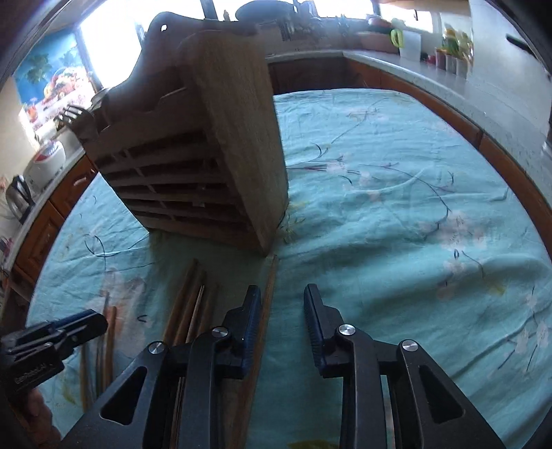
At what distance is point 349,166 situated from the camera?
190 millimetres

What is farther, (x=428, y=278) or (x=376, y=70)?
(x=376, y=70)

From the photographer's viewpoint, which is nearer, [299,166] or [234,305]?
[234,305]

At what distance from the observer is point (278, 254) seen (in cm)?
14.7

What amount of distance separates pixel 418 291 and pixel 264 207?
0.111m

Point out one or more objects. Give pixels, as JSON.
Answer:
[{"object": "grey counter", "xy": [431, 76]}, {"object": "rice cooker", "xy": [45, 162]}, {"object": "kettle", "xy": [17, 193]}]

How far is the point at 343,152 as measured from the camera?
0.207 metres

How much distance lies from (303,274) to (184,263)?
0.310ft

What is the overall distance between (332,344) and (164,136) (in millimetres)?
119

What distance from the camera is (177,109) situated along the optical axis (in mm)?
70

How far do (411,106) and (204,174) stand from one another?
39.0cm

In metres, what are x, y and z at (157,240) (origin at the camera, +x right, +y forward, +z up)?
(-0.118, 0.180, -0.004)

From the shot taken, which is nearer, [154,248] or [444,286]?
[444,286]

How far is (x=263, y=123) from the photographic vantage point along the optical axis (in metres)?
0.107

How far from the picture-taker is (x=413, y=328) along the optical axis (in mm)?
97

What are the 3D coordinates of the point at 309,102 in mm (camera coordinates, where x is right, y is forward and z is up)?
(51, 321, 238)

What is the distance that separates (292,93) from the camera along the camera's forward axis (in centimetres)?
36.1

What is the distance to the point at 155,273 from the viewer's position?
0.156 meters
